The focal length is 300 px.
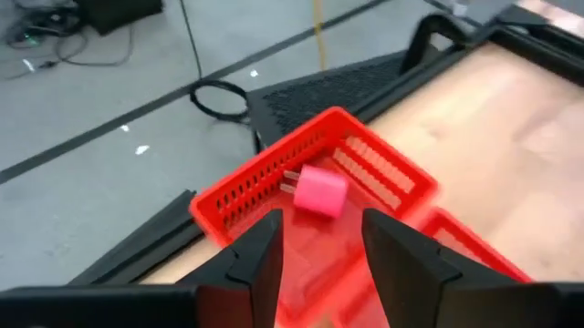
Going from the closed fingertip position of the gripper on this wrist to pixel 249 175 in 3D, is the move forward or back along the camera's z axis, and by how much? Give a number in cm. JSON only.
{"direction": "forward", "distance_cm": 12.5}

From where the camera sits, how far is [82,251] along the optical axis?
1.13 metres

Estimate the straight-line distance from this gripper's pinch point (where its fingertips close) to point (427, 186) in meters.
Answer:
0.15

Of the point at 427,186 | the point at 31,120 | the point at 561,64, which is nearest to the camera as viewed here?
the point at 427,186

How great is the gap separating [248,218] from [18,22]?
2757 millimetres

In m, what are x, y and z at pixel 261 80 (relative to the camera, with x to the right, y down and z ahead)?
(-0.188, -0.493, 1.679)

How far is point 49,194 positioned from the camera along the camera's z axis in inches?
50.09

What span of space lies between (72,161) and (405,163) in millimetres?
1602

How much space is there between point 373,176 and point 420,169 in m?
0.04

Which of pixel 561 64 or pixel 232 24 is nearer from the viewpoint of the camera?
pixel 561 64

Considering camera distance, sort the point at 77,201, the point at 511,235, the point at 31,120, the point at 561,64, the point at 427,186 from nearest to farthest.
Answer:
the point at 427,186 < the point at 511,235 < the point at 561,64 < the point at 77,201 < the point at 31,120

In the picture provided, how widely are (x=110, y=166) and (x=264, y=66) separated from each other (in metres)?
0.98

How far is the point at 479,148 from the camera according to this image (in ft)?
1.05

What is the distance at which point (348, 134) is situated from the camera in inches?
10.57

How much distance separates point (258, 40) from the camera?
6.190 ft

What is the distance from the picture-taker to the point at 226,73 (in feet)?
5.63

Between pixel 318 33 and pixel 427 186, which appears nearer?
pixel 427 186

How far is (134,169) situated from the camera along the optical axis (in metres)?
1.34

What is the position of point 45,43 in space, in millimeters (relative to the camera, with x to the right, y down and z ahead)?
(-1620, -806, 1900)

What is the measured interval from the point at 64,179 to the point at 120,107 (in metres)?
0.48

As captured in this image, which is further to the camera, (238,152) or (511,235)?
(238,152)

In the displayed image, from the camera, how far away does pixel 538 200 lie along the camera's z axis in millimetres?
284

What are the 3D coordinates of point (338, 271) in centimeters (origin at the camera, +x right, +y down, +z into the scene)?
(3.6, 8.6, 24.1)

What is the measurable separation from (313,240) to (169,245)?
0.388 feet

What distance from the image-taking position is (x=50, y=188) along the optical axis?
4.230 feet

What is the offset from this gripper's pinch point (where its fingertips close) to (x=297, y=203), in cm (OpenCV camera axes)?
(-0.8, 1.3, 14.6)

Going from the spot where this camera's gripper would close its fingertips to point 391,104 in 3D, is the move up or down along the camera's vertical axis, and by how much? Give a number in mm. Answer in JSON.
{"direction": "up", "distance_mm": 92}
